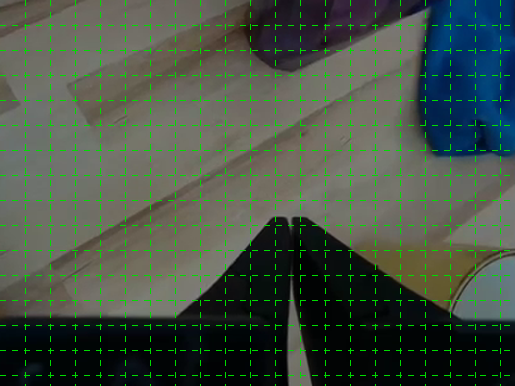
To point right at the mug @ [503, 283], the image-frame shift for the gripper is down.
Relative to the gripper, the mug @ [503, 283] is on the right.
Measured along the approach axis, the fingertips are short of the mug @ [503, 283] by 7.0 centimeters.
